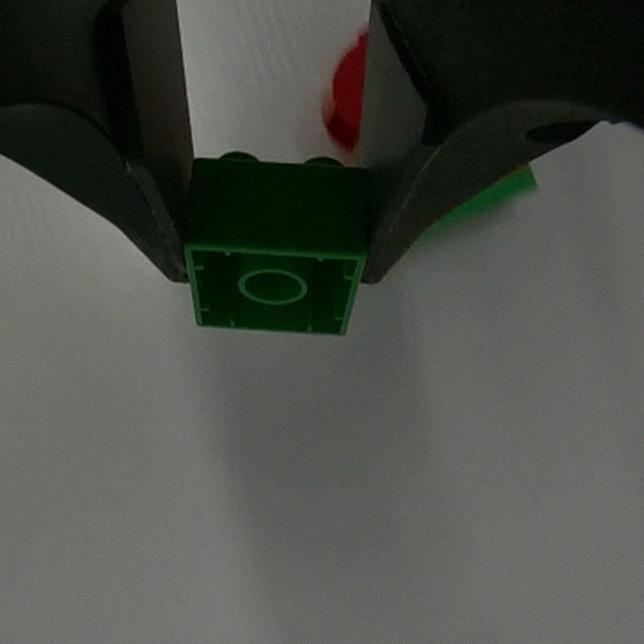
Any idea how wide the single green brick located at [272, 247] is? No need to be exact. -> 0.03 meters
